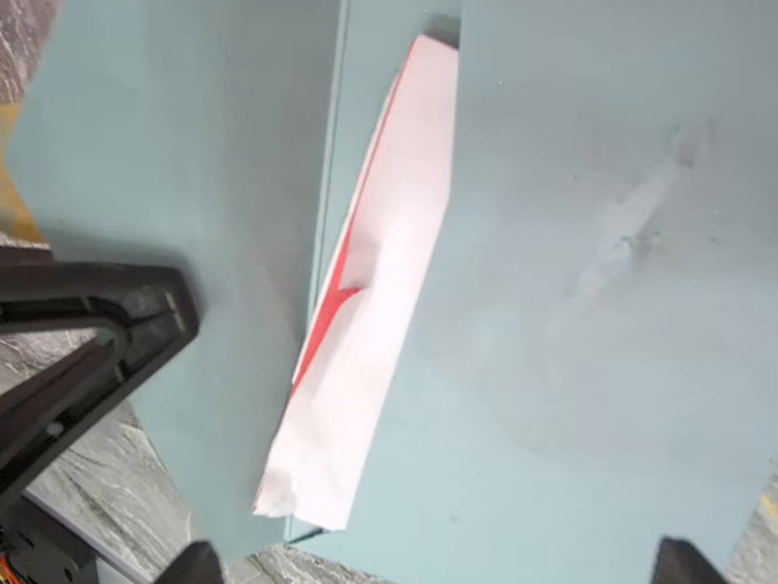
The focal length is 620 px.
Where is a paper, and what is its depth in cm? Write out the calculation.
Pixel: (347, 364)
Edge pixels: (298, 518), (447, 45)
Apparent span = √((447 − 298)² + (518 − 45)²) = 496 px
Real span ≈ 13.0 cm
Depth = focal length × real span ÷ apparent span = 620 × 13.0 ÷ 496 = 16.2 cm
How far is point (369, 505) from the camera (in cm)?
18.4
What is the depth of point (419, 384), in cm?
16.6
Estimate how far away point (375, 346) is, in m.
0.16
